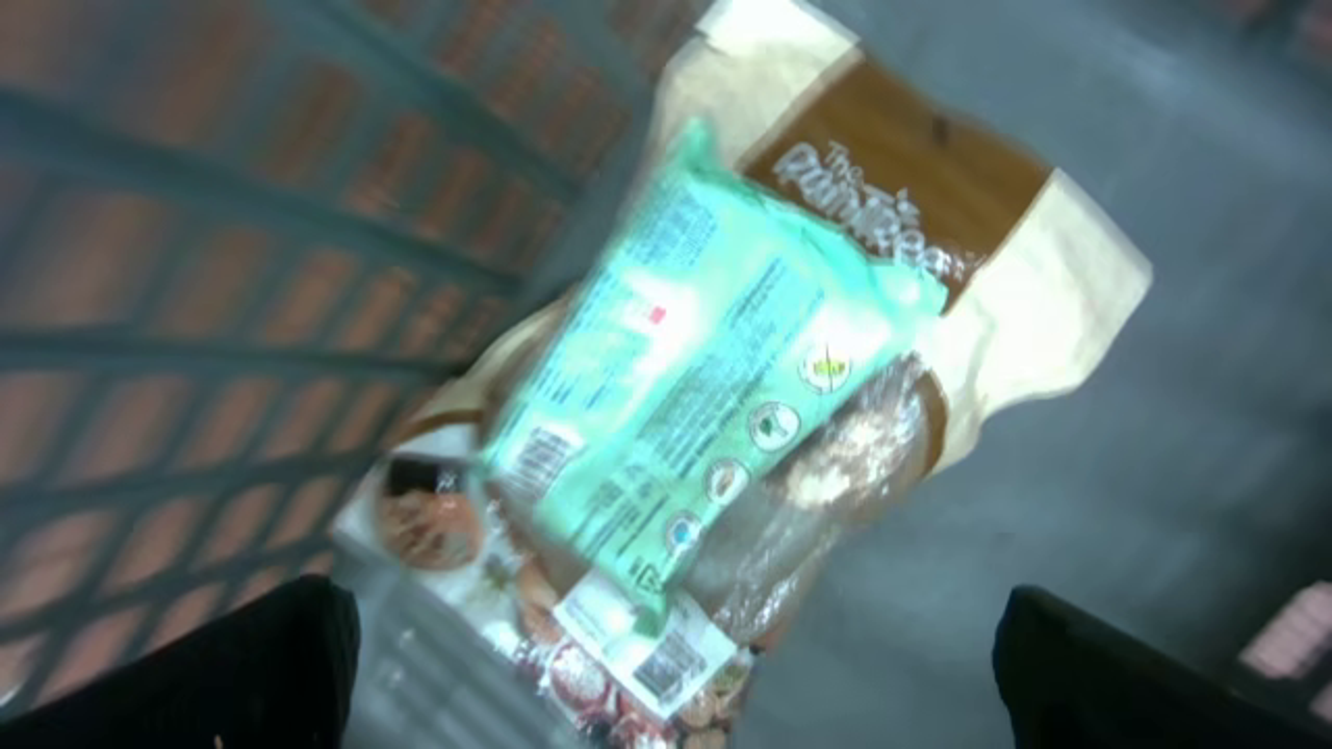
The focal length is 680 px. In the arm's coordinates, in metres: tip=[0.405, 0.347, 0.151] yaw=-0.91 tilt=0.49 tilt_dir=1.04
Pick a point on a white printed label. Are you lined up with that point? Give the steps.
White printed label: pixel (662, 666)
Where the gripper would land: (722, 511)
Gap right in the picture: about -0.020 m
Gap up in the picture: about -0.054 m
Picture right, in the arm's axes = (cos(yaw), sin(yaw)) = (cos(-0.91), sin(-0.91)) = (0.614, -0.790)
Picture up, in the arm's axes = (-sin(yaw), cos(yaw)) = (0.790, 0.614)
Move = gap right * picture right + gap up * picture up = -0.020 * (0.614, -0.790) + (-0.054) * (0.790, 0.614) = (-0.055, -0.017) m
Goal = tip + move = (0.405, 0.347) + (-0.055, -0.017) = (0.350, 0.330) m
Length of the move = sqrt((-0.055)^2 + (-0.017)^2) = 0.058 m
Lined up (within 0.02 m)? 0.058 >= 0.02, so no
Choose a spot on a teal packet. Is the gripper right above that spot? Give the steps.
Teal packet: pixel (737, 313)
Where the gripper would land: (722, 511)
Gap right in the picture: about 0.003 m
Gap up in the picture: about 0.050 m
Picture right, in the arm's axes = (cos(yaw), sin(yaw)) = (cos(-0.91), sin(-0.91)) = (0.614, -0.790)
Picture up, in the arm's axes = (-sin(yaw), cos(yaw)) = (0.790, 0.614)
Move = gap right * picture right + gap up * picture up = 0.003 * (0.614, -0.790) + 0.050 * (0.790, 0.614) = (0.041, 0.028) m
Goal = tip + move = (0.405, 0.347) + (0.041, 0.028) = (0.446, 0.375) m
Length of the move = sqrt(0.041^2 + 0.028^2) = 0.050 m
Lined up (within 0.02 m)? 0.050 >= 0.02, so no
